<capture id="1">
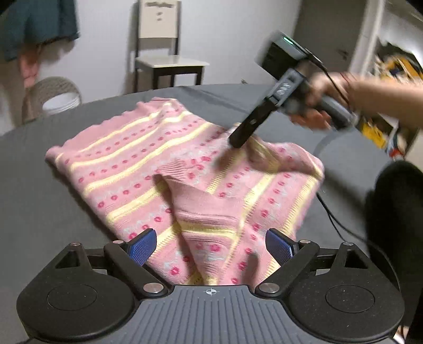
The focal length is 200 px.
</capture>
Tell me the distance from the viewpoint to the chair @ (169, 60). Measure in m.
around 1.102 m
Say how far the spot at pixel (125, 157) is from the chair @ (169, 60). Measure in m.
around 1.147 m
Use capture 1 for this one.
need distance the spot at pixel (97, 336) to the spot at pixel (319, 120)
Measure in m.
around 0.304 m
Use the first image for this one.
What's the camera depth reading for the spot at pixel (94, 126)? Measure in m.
around 0.310 m
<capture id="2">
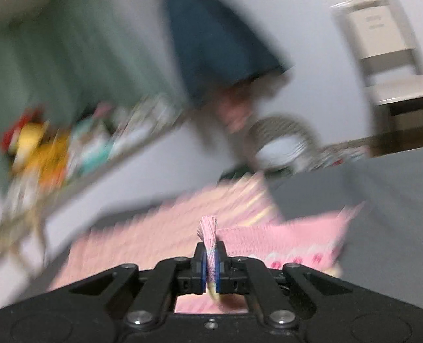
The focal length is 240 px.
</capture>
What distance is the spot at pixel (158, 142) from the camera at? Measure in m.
around 1.166 m
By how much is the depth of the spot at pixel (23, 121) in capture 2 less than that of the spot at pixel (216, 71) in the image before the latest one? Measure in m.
0.780 m
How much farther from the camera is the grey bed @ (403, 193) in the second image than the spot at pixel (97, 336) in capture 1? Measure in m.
0.199 m
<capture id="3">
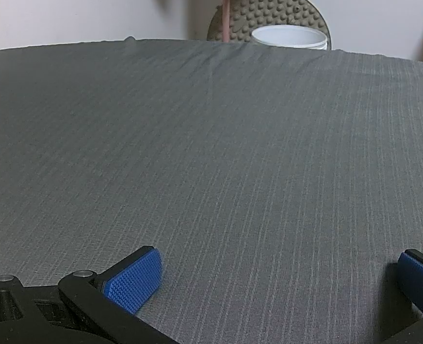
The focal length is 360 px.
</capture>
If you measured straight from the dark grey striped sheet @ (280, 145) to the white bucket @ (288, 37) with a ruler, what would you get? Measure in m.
around 0.996 m
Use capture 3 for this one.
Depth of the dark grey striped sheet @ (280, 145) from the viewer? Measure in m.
around 0.214 m
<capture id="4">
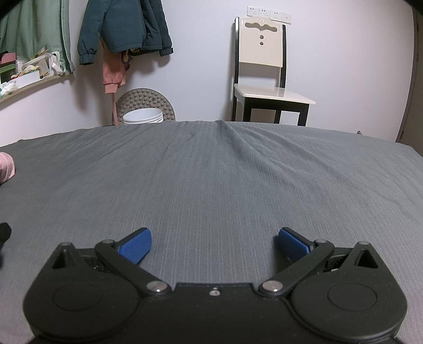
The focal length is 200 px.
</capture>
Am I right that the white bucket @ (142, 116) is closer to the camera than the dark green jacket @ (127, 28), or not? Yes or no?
no
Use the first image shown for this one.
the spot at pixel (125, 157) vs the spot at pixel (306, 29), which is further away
the spot at pixel (306, 29)
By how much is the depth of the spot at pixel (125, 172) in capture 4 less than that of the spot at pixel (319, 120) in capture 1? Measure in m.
0.032 m
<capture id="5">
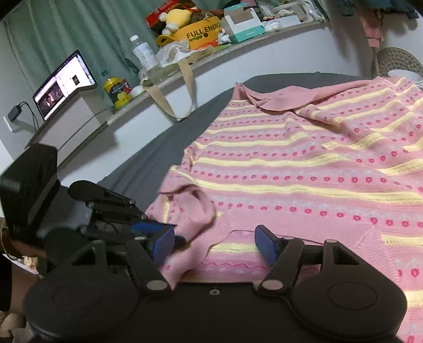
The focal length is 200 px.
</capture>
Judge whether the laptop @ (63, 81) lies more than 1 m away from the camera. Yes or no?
no
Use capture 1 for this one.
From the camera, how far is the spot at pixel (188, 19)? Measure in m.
around 1.175 m
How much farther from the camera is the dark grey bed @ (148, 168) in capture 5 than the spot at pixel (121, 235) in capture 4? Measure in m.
0.328 m
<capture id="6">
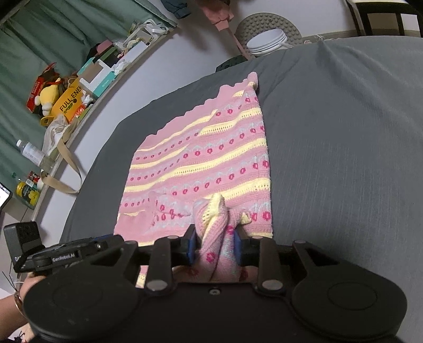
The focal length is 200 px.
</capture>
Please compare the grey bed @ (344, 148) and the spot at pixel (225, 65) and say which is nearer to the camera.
the grey bed @ (344, 148)
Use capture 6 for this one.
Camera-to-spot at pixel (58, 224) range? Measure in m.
around 0.597 m
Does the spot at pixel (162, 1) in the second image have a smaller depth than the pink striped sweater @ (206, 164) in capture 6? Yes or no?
no
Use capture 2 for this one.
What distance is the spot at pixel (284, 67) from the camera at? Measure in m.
around 1.231 m
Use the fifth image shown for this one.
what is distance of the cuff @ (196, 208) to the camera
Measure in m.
around 0.255 m
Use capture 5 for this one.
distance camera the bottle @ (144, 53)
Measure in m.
around 0.528 m
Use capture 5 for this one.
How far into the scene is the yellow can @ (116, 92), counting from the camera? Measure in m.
around 0.551 m
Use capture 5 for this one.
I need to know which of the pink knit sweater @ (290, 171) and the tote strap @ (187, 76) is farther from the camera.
the tote strap
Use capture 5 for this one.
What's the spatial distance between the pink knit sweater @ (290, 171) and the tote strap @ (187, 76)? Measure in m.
around 0.533 m
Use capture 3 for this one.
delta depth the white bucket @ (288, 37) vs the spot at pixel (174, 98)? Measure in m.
around 0.826 m
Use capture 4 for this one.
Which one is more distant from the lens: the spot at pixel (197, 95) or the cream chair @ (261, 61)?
the spot at pixel (197, 95)
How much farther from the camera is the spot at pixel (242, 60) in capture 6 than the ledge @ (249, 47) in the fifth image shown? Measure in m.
0.312 m
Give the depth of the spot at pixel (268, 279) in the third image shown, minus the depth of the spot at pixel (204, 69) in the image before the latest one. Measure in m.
-0.500 m
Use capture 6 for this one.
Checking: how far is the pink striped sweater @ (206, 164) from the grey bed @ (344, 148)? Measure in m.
around 0.149 m
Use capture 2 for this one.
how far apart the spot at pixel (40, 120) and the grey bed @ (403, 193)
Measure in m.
around 1.447 m
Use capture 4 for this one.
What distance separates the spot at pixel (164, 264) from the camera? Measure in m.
around 0.121 m
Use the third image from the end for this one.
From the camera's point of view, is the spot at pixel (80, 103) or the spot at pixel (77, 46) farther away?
the spot at pixel (80, 103)
